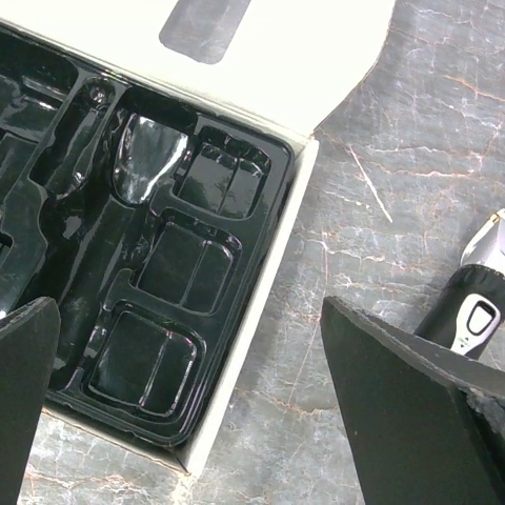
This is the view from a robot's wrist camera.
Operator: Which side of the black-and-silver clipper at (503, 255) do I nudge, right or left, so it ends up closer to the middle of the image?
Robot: Right
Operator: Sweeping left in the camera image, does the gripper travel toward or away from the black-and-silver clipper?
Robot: Away from
